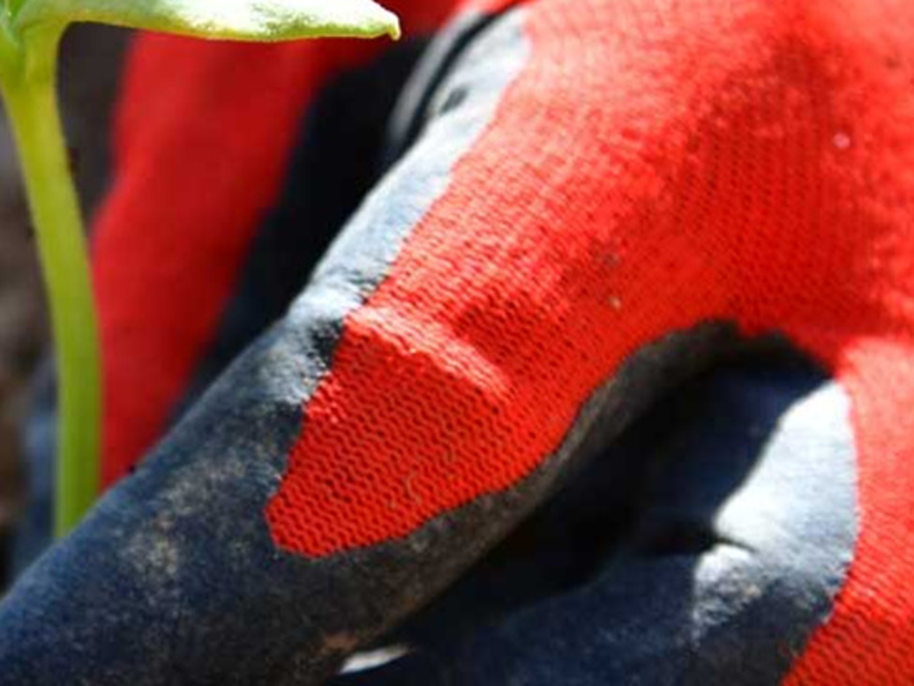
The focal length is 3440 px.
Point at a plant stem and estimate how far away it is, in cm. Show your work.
Pixel: (57, 262)
Edges: (27, 40), (87, 510)
Apparent size = √((87 - 27)² + (510 - 40)²) = 474 px
Actual size ≈ 6.2 cm
Depth = focal length × actual size / apparent size = 3440 × 6.2 / 474 = 45.0 cm
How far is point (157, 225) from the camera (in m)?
0.502
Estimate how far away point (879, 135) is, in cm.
45.4
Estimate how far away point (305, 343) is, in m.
0.429
